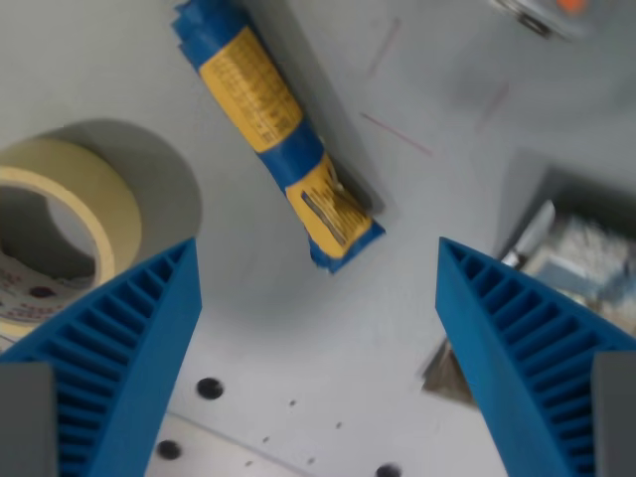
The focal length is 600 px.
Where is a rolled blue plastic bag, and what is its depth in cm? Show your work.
Pixel: (276, 129)
Edges: (249, 143), (302, 109)
Size in pixels = sqrt((302 - 249)**2 + (143 - 109)**2) = 63 px
Actual size ~ 3.1 cm
Distance = focal length * actual size / size in pixels = 600 * 3.1 / 63 = 29.5 cm
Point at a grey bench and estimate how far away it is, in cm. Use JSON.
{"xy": [329, 318], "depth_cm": 37.2}
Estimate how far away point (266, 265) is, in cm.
35.7
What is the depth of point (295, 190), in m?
0.303
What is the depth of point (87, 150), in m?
0.329
